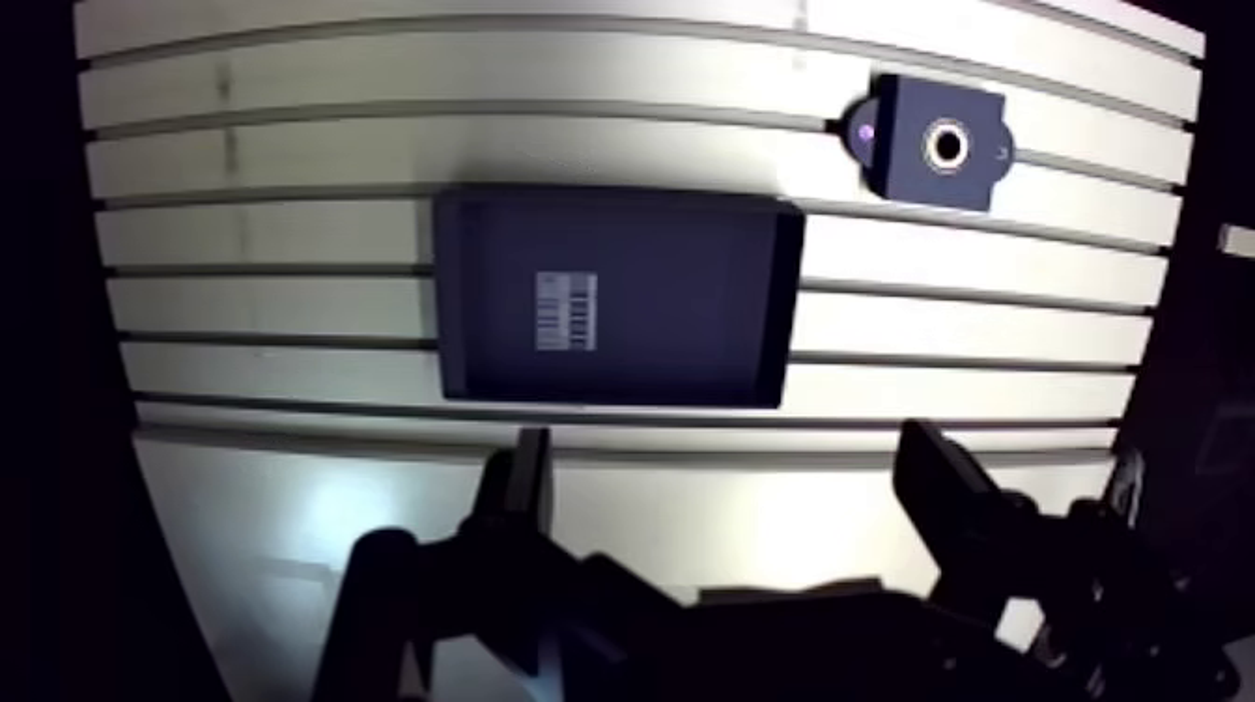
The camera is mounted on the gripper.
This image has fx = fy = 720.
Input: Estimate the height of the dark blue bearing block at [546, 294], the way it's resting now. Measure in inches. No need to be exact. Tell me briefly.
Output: The dark blue bearing block at [546, 294] rises 1 inch from the table.
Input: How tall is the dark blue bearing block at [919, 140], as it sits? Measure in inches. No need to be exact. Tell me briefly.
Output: In this pose, the height of the dark blue bearing block at [919, 140] is 1 inch.
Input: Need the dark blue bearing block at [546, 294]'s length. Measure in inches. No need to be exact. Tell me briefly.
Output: Judging from the image, the dark blue bearing block at [546, 294] is about 8 inches long.
